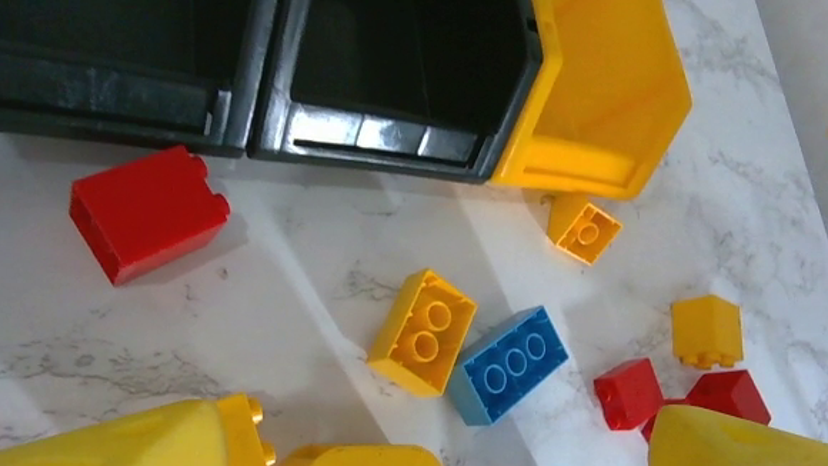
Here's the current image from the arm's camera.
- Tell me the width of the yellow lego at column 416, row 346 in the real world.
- 35 mm
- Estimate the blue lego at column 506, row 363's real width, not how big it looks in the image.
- 34 mm
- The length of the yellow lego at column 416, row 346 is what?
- 51 mm
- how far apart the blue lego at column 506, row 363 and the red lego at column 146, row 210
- 168 mm
